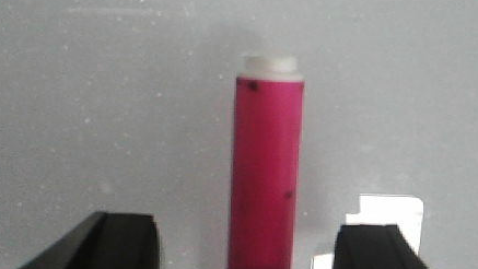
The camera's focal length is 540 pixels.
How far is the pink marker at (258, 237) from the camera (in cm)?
12.2
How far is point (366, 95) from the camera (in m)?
0.137
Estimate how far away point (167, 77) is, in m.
0.128
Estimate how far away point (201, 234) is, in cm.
13.5
